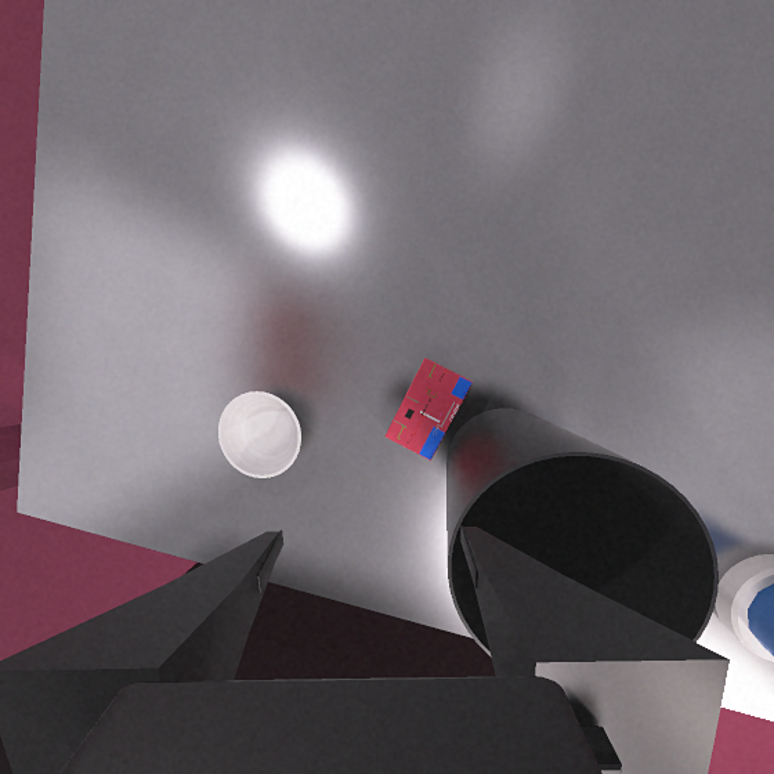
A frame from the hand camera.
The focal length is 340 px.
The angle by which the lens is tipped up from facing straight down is 10 deg.
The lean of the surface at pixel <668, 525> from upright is 2 deg.
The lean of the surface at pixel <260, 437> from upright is 90 deg.
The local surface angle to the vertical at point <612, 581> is 2 deg.
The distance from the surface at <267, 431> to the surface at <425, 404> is 16.8 cm.
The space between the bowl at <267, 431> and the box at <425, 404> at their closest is 8.1 cm.
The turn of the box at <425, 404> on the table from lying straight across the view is 64 deg.
